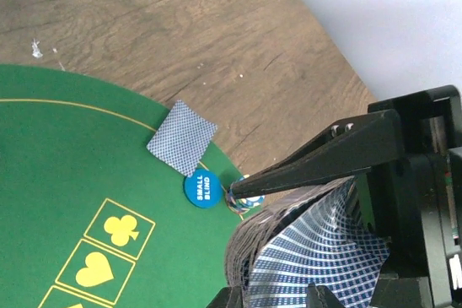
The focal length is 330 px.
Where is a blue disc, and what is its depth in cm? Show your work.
Pixel: (203, 190)
Opposite edges: (194, 171), (212, 206)
Size in pixels = √((212 − 194)² + (206 − 171)²) = 39 px
Physical size ≈ 4.7 cm
Distance = focal length × physical size ÷ size in pixels = 330 × 4.7 ÷ 39 = 39.8 cm
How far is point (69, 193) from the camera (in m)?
0.31
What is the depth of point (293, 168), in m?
0.14
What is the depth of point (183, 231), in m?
0.37
